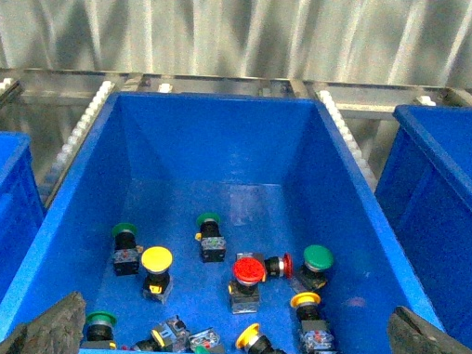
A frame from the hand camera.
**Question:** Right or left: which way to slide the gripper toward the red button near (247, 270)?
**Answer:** right

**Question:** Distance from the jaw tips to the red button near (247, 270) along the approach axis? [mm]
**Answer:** 297 mm along the approach axis.

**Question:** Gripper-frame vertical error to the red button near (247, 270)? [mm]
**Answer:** It's 209 mm down in the gripper's frame.

